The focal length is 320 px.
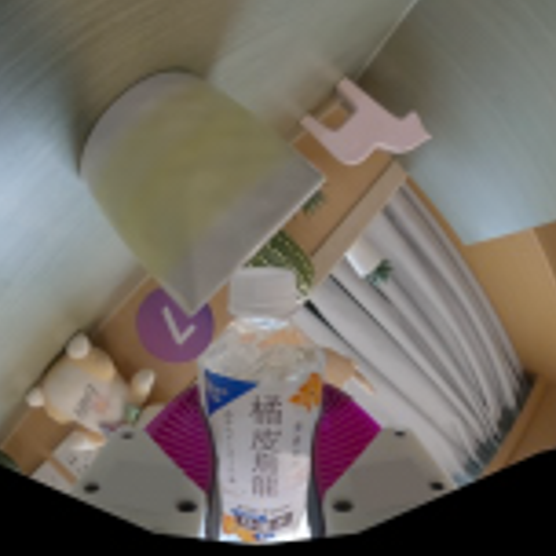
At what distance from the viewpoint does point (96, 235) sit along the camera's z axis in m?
0.192

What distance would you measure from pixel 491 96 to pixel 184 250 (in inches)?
18.25

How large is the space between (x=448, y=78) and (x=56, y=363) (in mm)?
669

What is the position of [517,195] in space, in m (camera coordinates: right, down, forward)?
(0.404, -0.126, 0.405)

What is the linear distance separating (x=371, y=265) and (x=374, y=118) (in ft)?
0.834

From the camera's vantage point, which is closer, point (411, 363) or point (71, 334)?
point (71, 334)

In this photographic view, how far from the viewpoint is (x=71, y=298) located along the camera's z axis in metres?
0.235

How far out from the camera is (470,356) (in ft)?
3.045

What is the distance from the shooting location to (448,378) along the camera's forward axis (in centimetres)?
93.9

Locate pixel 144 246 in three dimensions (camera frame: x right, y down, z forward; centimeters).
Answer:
(-5.2, -1.2, 11.7)

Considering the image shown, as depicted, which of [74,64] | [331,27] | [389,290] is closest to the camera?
[74,64]

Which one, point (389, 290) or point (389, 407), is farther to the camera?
point (389, 407)

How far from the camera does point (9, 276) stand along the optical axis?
122mm

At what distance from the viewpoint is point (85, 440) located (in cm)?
33.1

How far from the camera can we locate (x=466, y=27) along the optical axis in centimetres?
25.4

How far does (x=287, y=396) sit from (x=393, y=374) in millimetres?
883

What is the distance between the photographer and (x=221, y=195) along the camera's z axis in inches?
4.10

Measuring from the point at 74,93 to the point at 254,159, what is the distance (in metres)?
0.070

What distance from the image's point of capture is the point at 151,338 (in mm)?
447

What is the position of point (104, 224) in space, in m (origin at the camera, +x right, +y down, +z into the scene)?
(-0.116, -0.034, 0.191)

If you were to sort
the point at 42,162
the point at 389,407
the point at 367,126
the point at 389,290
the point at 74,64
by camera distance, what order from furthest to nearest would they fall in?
the point at 389,407, the point at 389,290, the point at 367,126, the point at 42,162, the point at 74,64

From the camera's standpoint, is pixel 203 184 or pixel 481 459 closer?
pixel 203 184

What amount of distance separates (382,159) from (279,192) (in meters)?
0.546
